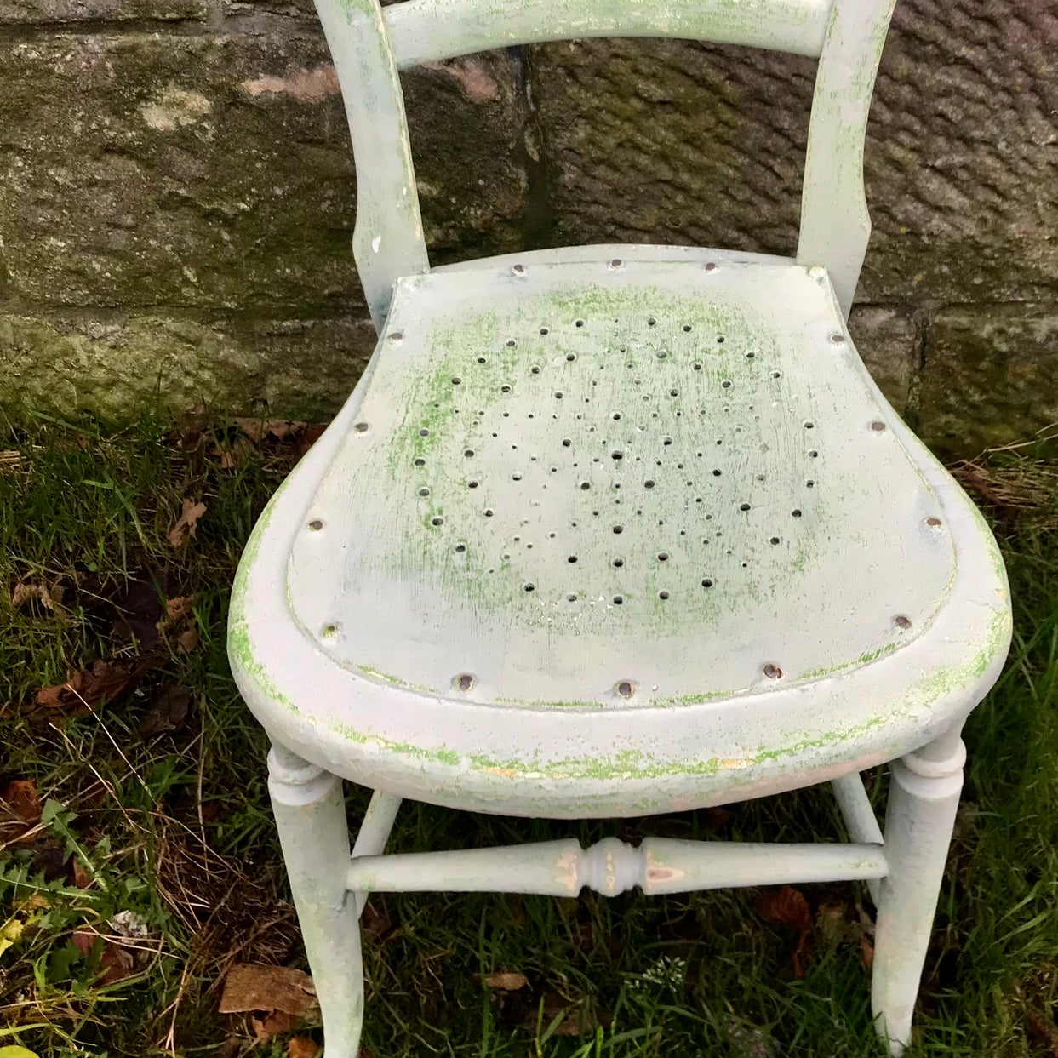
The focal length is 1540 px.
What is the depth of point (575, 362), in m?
0.931
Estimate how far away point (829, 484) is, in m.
0.847
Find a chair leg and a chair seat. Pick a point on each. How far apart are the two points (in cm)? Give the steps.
Chair leg: at (322, 898), depth ≈ 88.9 cm
Chair seat: at (617, 548), depth ≈ 81.8 cm
Gap across the image ≈ 27.1 cm
Depth gap = 88.9 - 81.8 = 7.1 cm
Total distance = √(gap across the image² + depth gap²) = √(27.1² + 7.1²) = 28.0 cm
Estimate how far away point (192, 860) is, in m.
1.150
